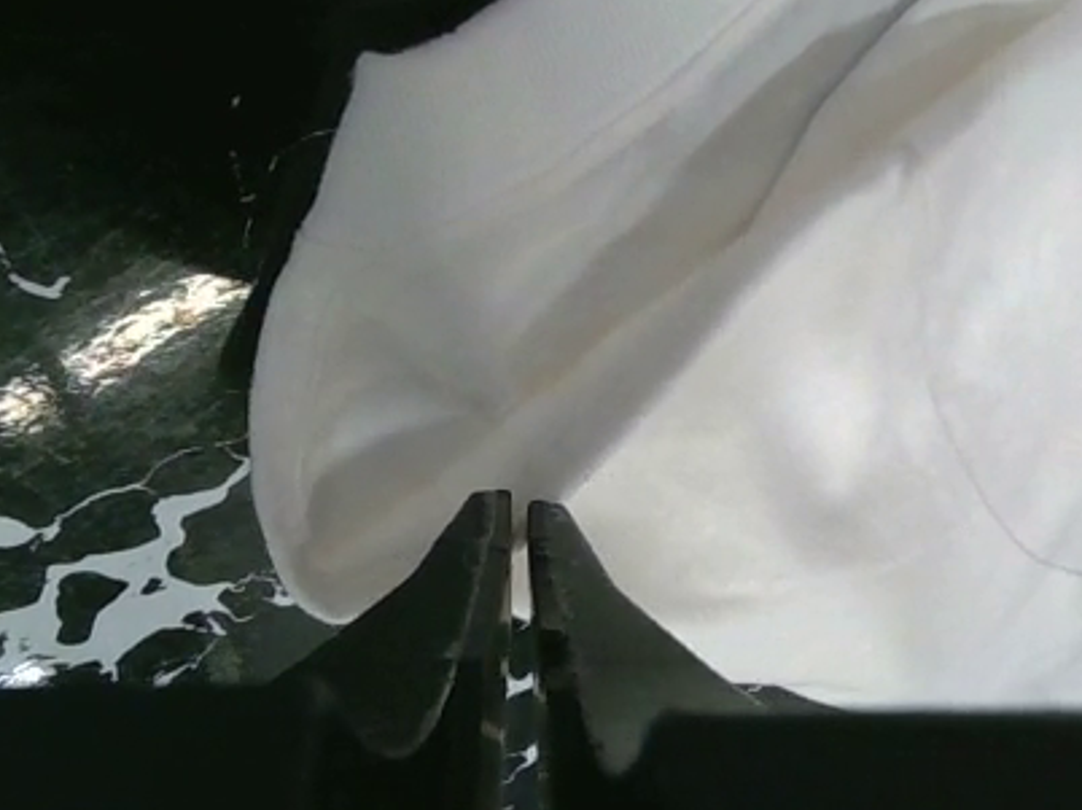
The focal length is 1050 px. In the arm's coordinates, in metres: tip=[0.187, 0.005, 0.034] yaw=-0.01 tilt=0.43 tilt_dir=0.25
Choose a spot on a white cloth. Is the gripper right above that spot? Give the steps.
White cloth: at (967, 386)
Where the gripper would land: (475, 438)
Error right in the picture ≈ 0.097 m
Error up in the picture ≈ -0.019 m (as if seen from straight overhead; perspective puts the point's pixel above the landing spot)
Picture right, in the arm's axes = (cos(yaw), sin(yaw)) = (cos(-0.01), sin(-0.01)) = (1.000, -0.010)
Picture up, in the arm's axes = (-sin(yaw), cos(yaw)) = (0.010, 1.000)
Move = error right * picture right + error up * picture up = 0.097 * (1.000, -0.010) + (-0.019) * (0.010, 1.000) = (0.097, -0.020) m
Target = tip + move = (0.187, 0.005) + (0.097, -0.020) = (0.284, -0.015) m
Length of the move = sqrt(0.097^2 + (-0.020)^2) = 0.099 m
Lined up (within 0.02 m)? 0.099 >= 0.02, so no
